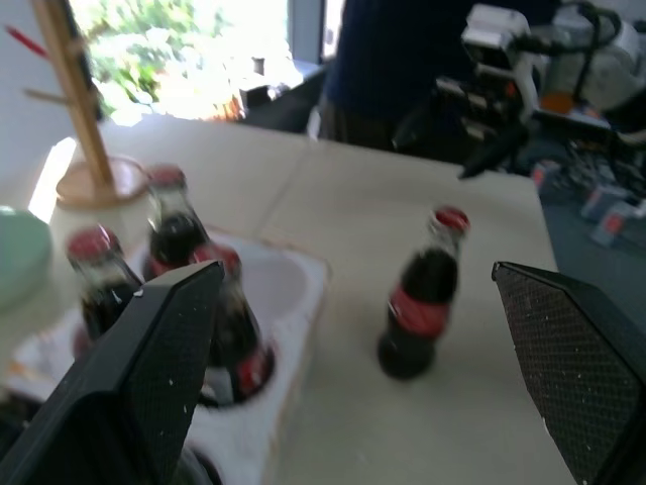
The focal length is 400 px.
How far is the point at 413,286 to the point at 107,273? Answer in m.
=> 0.219
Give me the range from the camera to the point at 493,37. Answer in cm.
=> 32.4
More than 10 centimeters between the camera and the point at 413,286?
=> Yep
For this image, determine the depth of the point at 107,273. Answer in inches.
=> 9.8
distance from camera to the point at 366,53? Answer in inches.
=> 28.3
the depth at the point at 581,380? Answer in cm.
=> 6.9
